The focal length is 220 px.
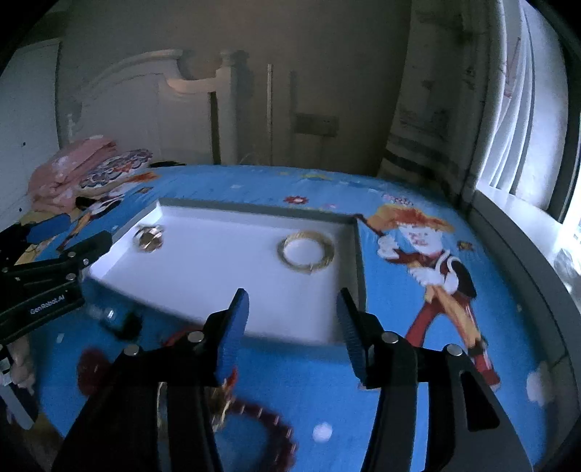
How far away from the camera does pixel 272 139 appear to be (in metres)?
0.901

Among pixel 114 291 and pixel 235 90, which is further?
pixel 235 90

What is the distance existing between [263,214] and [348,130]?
0.746 metres

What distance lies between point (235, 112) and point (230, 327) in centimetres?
99.0

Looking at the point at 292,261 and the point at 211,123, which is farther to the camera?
the point at 211,123

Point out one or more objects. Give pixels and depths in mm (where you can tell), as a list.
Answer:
- tray (254, 208): 285 mm
- dark red beaded bracelet (268, 428)

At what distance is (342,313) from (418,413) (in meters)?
0.116

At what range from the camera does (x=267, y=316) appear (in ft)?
0.610

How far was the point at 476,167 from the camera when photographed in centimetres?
31.5

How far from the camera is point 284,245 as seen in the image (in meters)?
0.258

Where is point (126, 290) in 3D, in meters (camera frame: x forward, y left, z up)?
(0.194, 0.183, -0.056)

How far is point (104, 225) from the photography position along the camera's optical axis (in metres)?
0.300

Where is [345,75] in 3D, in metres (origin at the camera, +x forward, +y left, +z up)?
(0.701, -0.213, 0.660)

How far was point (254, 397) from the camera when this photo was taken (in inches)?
5.04

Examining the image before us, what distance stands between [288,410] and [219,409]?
47 millimetres

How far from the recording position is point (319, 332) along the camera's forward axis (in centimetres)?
17.4

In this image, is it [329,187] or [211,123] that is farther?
[211,123]

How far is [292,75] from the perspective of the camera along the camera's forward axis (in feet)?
2.416
